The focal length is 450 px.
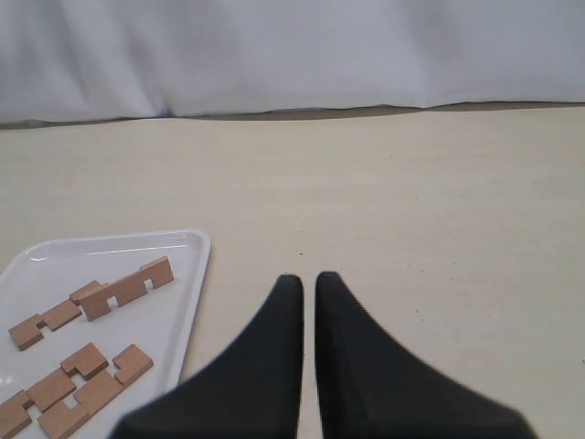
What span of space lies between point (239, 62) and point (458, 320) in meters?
0.452

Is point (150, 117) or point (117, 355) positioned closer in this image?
point (117, 355)

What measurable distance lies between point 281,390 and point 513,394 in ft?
0.922

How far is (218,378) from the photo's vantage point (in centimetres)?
6.7

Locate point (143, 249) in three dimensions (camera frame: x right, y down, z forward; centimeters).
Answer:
(-14.2, 4.6, 43.7)

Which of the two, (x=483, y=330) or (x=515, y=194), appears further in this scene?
(x=515, y=194)

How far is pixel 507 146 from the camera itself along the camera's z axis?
0.553m

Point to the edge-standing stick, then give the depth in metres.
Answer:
(129, 286), 0.375 metres

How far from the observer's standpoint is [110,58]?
64.4 centimetres

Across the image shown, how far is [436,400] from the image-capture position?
2.35 inches

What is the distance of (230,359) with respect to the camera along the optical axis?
73 mm

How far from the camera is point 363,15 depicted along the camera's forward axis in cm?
59.0

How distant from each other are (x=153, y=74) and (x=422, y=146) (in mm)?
396

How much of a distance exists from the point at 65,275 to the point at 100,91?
36.0cm

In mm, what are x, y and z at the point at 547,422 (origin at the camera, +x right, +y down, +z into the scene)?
(152, 131, 269)

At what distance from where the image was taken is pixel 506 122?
608 mm

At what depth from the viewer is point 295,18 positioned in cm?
59.7

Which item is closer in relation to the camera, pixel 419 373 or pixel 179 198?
pixel 419 373
